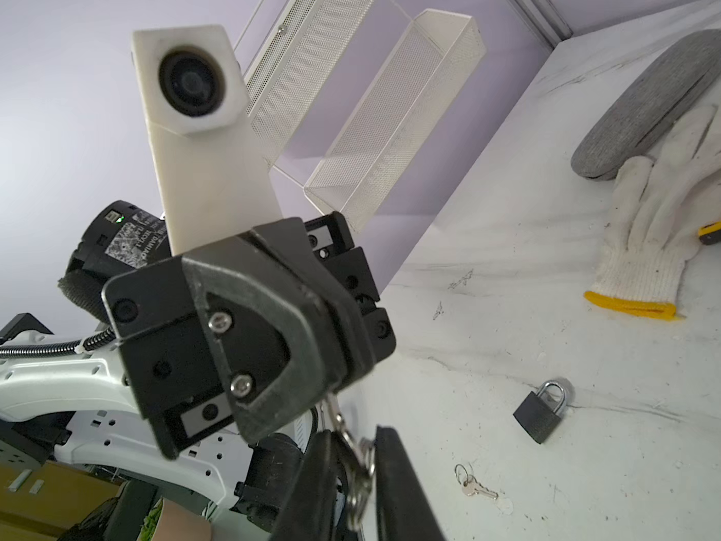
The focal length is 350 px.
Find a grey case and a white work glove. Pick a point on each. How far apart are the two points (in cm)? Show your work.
Grey case: at (648, 105), depth ≈ 34.3 cm
White work glove: at (653, 205), depth ≈ 30.7 cm
Difference in the image plane ≈ 10.1 cm
Depth difference = 34.3 − 30.7 = 3.6 cm
Total distance = √(difference in the image plane² + depth difference²) = √(10.1² + 3.6²) = 10.7 cm
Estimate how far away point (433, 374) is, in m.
0.451
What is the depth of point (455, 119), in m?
0.655
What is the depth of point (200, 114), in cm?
13.0
